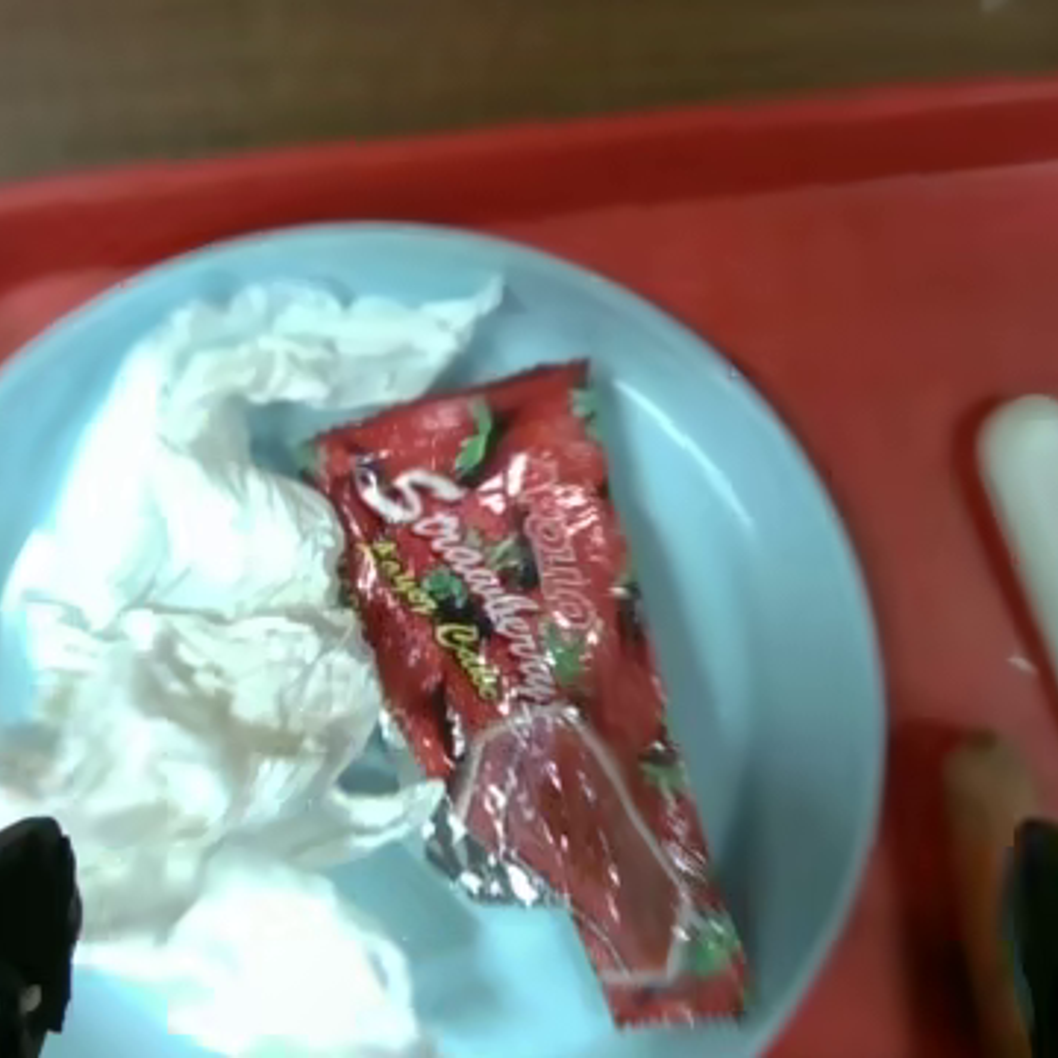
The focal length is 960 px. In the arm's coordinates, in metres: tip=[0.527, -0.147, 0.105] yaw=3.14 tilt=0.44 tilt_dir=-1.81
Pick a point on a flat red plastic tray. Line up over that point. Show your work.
Flat red plastic tray: pixel (1015, 251)
Where the gripper would land: (489, 696)
Gap right in the picture ≈ 0.113 m
Gap up in the picture ≈ 0.092 m
Picture right, in the arm's axes = (cos(yaw), sin(yaw)) = (cos(3.14), sin(3.14)) = (-1.000, 0.002)
Picture up, in the arm's axes = (-sin(yaw), cos(yaw)) = (-0.002, -1.000)
Move = gap right × picture right + gap up × picture up = 0.113 × (-1.000, 0.002) + 0.092 × (-0.002, -1.000) = (-0.113, -0.092) m
New position = tip + move = (0.527, -0.147) + (-0.113, -0.092) = (0.414, -0.239) m
Length of the move = √((-0.113)² + (-0.092)²) = 0.146 m
Lined up to begin with (within 0.02 m)? 0.146 ≥ 0.02, so no
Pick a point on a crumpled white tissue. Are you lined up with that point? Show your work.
Crumpled white tissue: pixel (192, 677)
Where the gripper would land: (489, 696)
Gap right in the picture ≈ -0.058 m
Gap up in the picture ≈ 0.003 m
Picture right, in the arm's axes = (cos(yaw), sin(yaw)) = (cos(3.14), sin(3.14)) = (-1.000, 0.002)
Picture up, in the arm's axes = (-sin(yaw), cos(yaw)) = (-0.002, -1.000)
Move = gap right × picture right + gap up × picture up = -0.058 × (-1.000, 0.002) + 0.003 × (-0.002, -1.000) = (0.058, -0.003) m
New position = tip + move = (0.527, -0.147) + (0.058, -0.003) = (0.585, -0.150) m
Length of the move = √(0.058² + (-0.003)²) = 0.058 m
Lined up (within 0.02 m)? 0.058 ≥ 0.02, so no
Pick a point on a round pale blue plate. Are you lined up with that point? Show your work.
Round pale blue plate: pixel (797, 589)
Where the gripper would land: (489, 696)
Gap right in the picture ≈ 0.064 m
Gap up in the picture ≈ 0.020 m
Picture right, in the arm's axes = (cos(yaw), sin(yaw)) = (cos(3.14), sin(3.14)) = (-1.000, 0.002)
Picture up, in the arm's axes = (-sin(yaw), cos(yaw)) = (-0.002, -1.000)
Move = gap right × picture right + gap up × picture up = 0.064 × (-1.000, 0.002) + 0.020 × (-0.002, -1.000) = (-0.064, -0.020) m
New position = tip + move = (0.527, -0.147) + (-0.064, -0.020) = (0.463, -0.167) m
Length of the move = √((-0.064)² + (-0.020)²) = 0.067 m
Lined up (within 0.02 m)? 0.067 ≥ 0.02, so no
